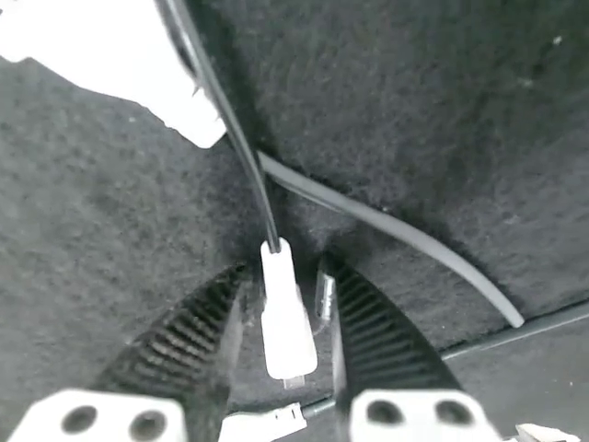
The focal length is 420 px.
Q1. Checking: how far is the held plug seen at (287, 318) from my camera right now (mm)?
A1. It's 113 millimetres away.

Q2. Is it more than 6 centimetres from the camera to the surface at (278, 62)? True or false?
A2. true

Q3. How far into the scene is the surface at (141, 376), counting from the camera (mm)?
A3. 84 millimetres.

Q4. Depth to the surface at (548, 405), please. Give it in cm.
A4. Its depth is about 21.0 centimetres.

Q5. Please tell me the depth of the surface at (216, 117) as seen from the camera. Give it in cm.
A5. It's roughly 8.4 centimetres from the lens.

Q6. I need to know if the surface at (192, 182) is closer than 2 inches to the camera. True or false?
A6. false

